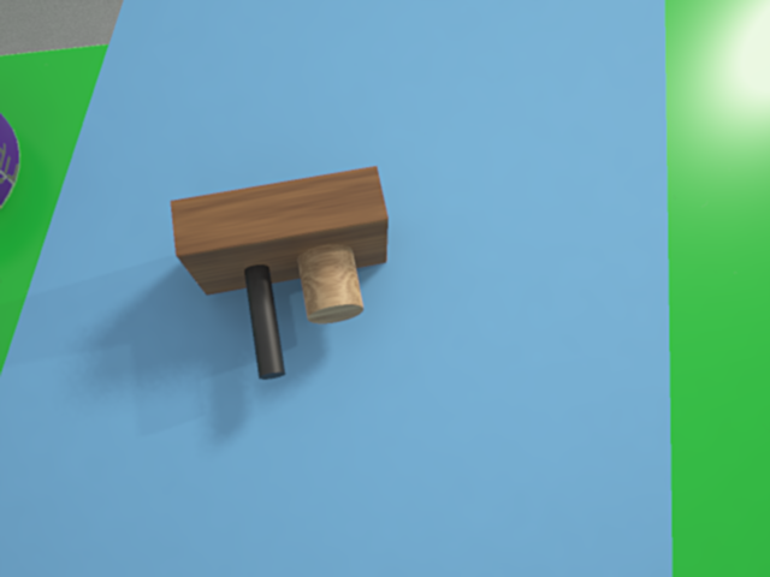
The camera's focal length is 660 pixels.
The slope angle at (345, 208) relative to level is 0 deg.
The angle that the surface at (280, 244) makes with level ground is 89 deg.
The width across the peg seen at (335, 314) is 2.4 centimetres.
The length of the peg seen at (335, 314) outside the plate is 2.7 centimetres.
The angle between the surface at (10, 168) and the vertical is 0 deg.
